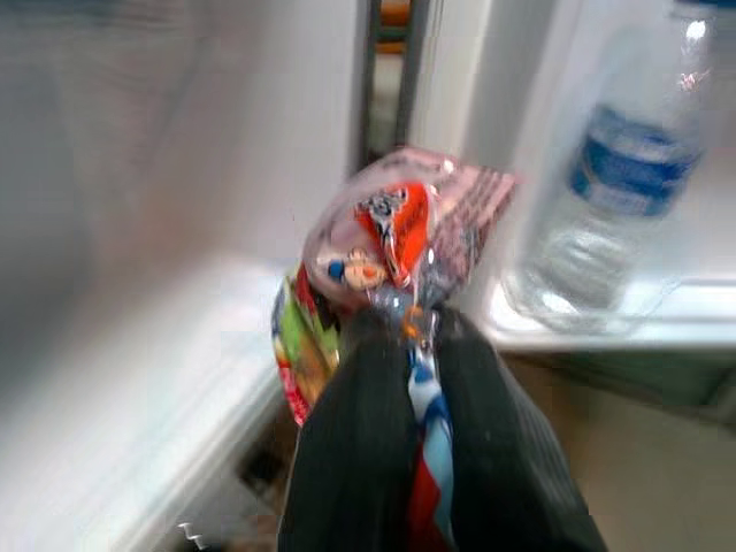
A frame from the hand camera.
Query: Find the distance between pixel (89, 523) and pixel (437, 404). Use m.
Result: 0.208
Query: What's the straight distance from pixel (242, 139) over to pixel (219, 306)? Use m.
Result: 0.107
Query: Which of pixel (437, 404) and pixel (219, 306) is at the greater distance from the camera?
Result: pixel (219, 306)
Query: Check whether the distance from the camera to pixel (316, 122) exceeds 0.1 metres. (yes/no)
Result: yes
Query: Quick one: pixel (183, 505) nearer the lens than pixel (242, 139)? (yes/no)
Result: yes
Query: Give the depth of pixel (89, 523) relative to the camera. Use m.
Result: 0.202
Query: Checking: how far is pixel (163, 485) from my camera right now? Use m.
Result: 0.215
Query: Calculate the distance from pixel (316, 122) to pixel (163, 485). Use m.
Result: 0.199
